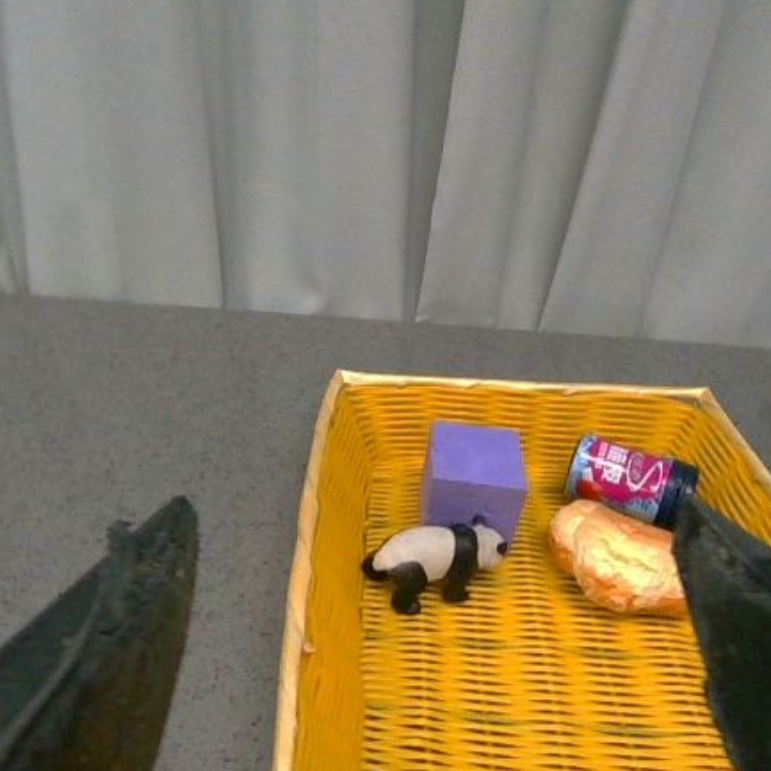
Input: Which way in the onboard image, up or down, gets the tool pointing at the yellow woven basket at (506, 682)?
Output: Down.
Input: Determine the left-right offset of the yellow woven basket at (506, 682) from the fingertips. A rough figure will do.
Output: 3 inches to the right.
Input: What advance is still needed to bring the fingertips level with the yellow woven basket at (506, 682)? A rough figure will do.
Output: 7 inches.
